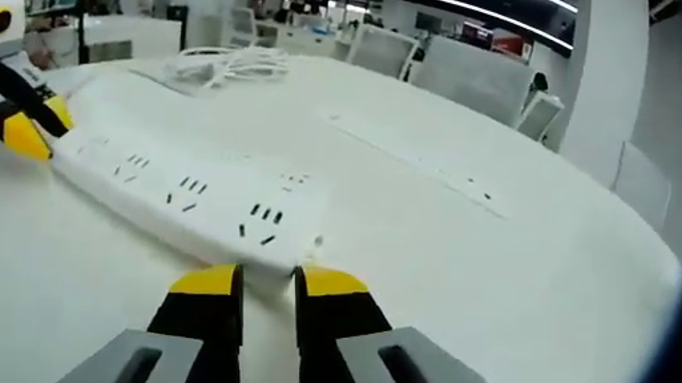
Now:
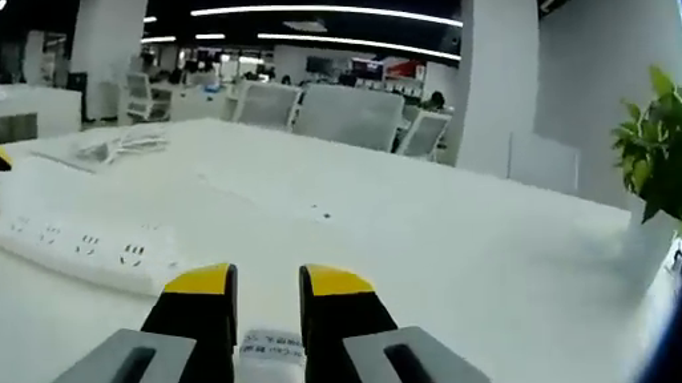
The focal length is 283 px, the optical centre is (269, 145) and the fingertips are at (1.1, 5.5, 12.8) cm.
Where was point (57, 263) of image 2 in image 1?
[135, 213]
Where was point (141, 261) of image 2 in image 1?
[276, 235]
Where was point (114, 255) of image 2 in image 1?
[230, 219]
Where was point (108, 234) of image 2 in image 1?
[223, 181]
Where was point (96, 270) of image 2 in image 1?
[191, 236]
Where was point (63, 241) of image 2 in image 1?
[149, 181]
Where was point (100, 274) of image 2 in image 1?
[195, 243]
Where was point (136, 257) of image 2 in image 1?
[269, 227]
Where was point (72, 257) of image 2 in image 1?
[160, 208]
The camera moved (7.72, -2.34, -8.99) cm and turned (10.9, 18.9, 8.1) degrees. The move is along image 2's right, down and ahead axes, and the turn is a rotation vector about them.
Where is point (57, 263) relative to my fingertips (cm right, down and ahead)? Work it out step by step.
Same point in image 1: (135, 213)
Lens distortion: too large to triangulate
Estimated depth ≈ 18.8 cm
Right of the camera ≈ -19.5 cm
Down from the camera ≈ 10.9 cm
From the fingertips = (right, down, depth) − fingertips = (-19.5, 10.9, 18.8) − (1.1, 5.5, 12.8) = (-20.6, 5.4, 6.0) cm
Between the fingers? no
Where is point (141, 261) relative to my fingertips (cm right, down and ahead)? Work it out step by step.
Same point in image 1: (276, 235)
Lens distortion: too large to triangulate
Estimated depth ≈ 21.2 cm
Right of the camera ≈ -11.1 cm
Down from the camera ≈ 10.1 cm
From the fingertips = (right, down, depth) − fingertips = (-11.1, 10.1, 21.2) − (1.1, 5.5, 12.8) = (-12.2, 4.6, 8.4) cm
Between the fingers? no
